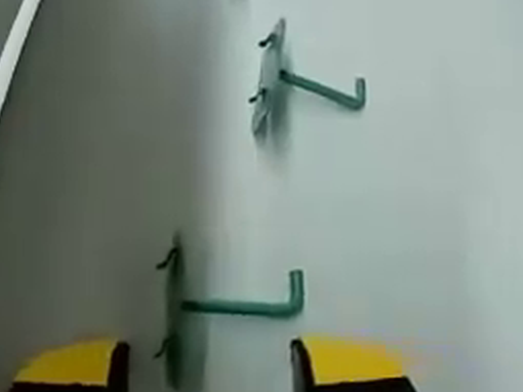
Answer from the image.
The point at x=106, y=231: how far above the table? 0.0cm
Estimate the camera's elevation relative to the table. 13.9cm
